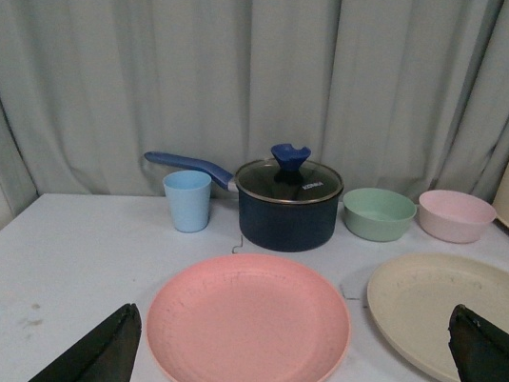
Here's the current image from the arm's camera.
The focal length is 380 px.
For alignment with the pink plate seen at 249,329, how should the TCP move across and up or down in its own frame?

Left by 1.2 cm / down by 25.3 cm

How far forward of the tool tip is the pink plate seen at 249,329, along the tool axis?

24.6 cm

